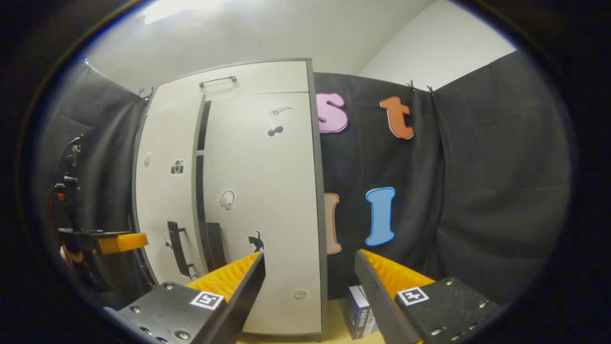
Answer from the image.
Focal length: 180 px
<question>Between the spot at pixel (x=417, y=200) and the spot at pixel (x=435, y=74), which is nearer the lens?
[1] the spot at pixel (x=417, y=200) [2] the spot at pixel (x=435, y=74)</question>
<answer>[1]</answer>
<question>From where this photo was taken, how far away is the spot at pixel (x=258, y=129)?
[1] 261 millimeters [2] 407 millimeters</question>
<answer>[2]</answer>
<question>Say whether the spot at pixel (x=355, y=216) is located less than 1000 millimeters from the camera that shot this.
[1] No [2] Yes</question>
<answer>[2]</answer>
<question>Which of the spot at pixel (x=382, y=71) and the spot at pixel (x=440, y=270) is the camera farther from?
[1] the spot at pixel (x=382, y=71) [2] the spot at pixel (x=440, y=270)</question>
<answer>[1]</answer>
